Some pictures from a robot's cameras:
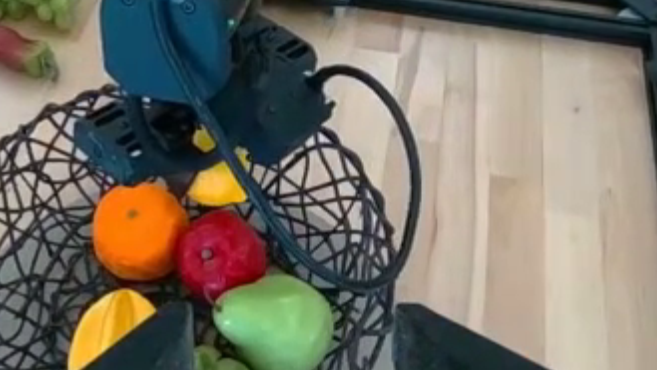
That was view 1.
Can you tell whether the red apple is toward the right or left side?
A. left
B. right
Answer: A.
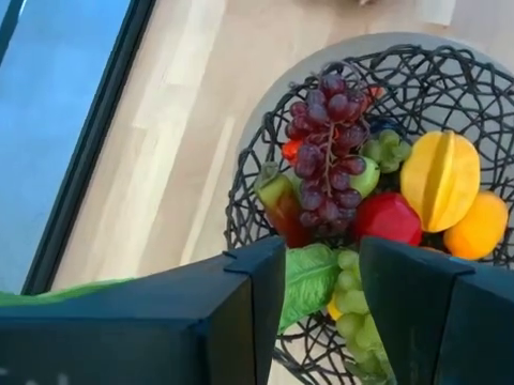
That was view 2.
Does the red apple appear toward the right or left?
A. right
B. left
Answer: A.
